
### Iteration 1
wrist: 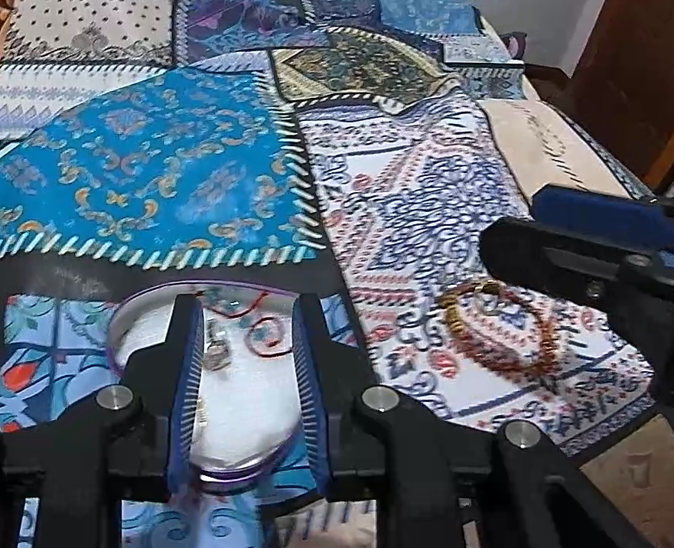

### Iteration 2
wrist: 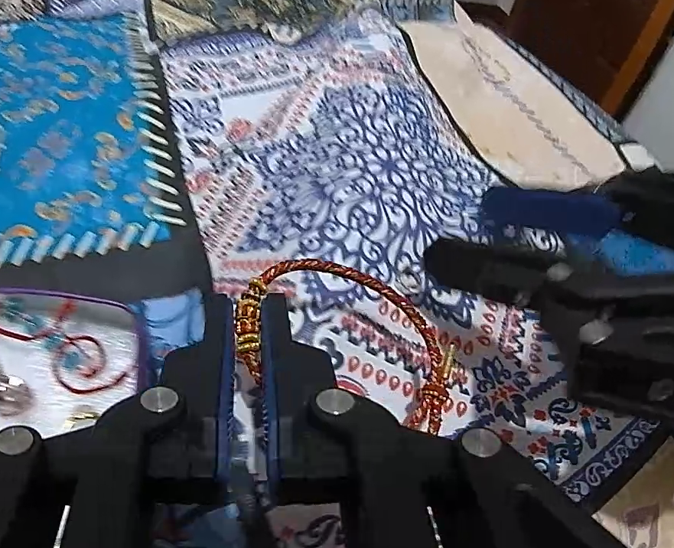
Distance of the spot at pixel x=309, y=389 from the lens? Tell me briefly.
Depth: 9.1 cm.

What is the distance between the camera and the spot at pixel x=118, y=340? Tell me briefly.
About 14.5 cm.

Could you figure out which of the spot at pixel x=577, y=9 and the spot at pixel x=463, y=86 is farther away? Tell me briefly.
My answer is the spot at pixel x=577, y=9.

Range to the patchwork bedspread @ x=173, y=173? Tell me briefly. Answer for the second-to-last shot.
Estimated at 29.7 cm.

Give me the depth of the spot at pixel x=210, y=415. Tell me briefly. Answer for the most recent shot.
Its depth is about 8.0 cm.

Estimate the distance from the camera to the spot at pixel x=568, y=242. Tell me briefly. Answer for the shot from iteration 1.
It's about 11.8 cm away.

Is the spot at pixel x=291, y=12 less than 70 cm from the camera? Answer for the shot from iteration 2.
yep

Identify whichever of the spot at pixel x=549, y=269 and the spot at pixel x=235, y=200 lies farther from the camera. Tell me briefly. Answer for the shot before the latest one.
I think the spot at pixel x=235, y=200.

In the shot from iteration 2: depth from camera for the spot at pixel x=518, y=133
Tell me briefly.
Looks like 29.5 cm.

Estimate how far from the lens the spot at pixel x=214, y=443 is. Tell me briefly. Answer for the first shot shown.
Around 18.8 cm.

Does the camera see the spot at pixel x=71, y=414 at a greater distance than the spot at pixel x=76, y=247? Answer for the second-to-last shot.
nope

